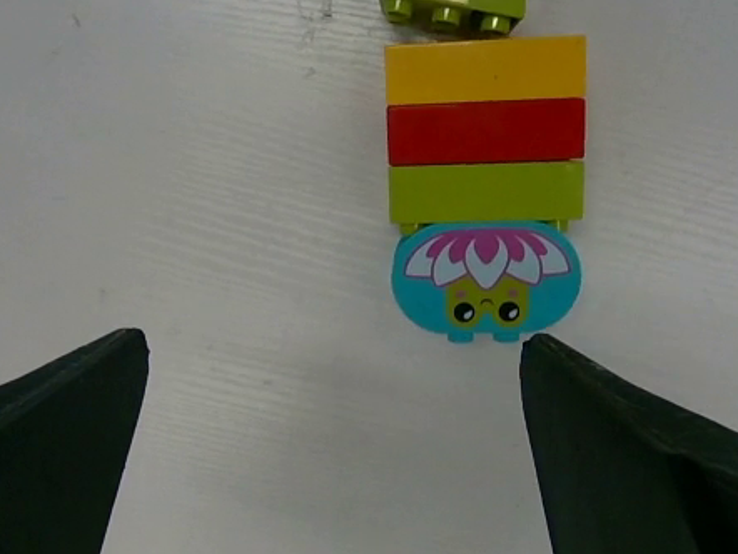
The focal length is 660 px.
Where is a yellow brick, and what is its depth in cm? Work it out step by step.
Location: (501, 69)
Edges: (385, 74), (585, 66)
Size in pixels = sqrt((585 - 385)**2 + (74 - 66)**2) = 200 px
True size ~ 6.3 cm
Depth = focal length * true size / size in pixels = 660 * 6.3 / 200 = 20.8 cm
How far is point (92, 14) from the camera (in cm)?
24.4
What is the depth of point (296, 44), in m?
0.239
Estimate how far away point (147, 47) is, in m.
0.244
